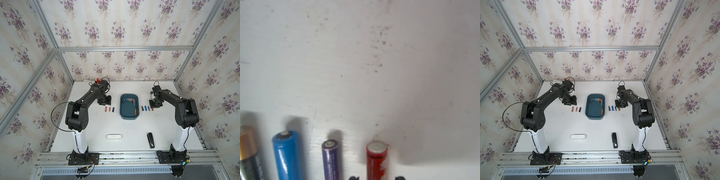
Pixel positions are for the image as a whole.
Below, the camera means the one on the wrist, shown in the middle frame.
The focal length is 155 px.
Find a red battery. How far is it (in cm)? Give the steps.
Position in the image: (376, 163)
Opposite edges: (366, 179), (387, 179)
Size in the image = 387 - 366 = 21 px
Real size ≈ 1.3 cm
Distance = focal length * real size / size in the image = 155 * 1.3 / 21 = 9.6 cm
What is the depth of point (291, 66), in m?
0.089
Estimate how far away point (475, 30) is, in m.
0.080
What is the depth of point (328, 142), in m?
0.099
